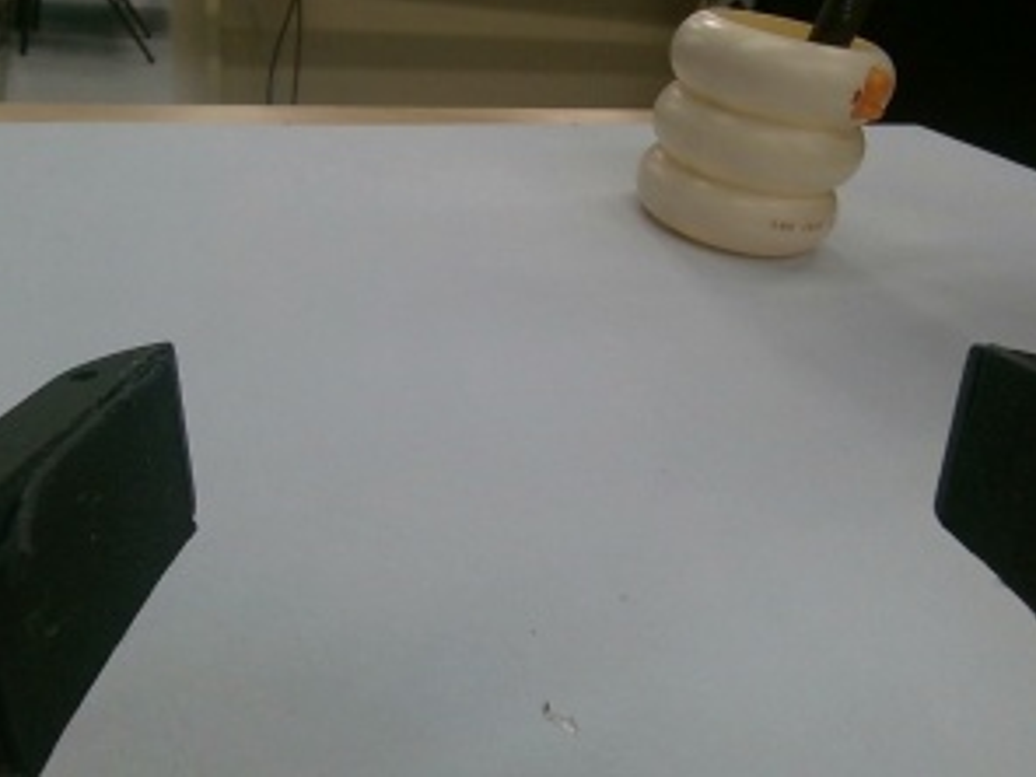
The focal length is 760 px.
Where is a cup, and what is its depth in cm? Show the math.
Pixel: (768, 103)
Edge pixels: (655, 106), (857, 162)
Size in pixels = sqrt((857 - 655)^2 + (162 - 106)^2) = 210 px
Actual size ≈ 9.7 cm
Distance = focal length * actual size / size in pixels = 760 * 9.7 / 210 = 35.1 cm
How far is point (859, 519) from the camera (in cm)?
22.0
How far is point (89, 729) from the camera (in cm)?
13.9
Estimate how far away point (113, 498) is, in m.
0.073
